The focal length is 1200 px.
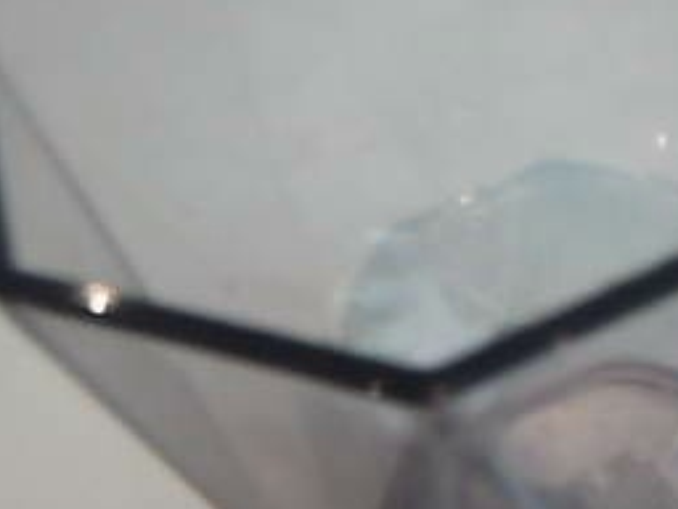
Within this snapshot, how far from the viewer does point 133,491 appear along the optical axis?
198mm

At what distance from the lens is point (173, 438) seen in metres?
0.21

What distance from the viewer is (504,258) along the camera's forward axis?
0.687 feet

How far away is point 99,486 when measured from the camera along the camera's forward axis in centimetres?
20.1

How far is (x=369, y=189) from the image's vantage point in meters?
0.23

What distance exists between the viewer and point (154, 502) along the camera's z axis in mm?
195

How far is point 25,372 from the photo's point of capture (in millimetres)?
221

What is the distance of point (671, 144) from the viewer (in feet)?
0.70
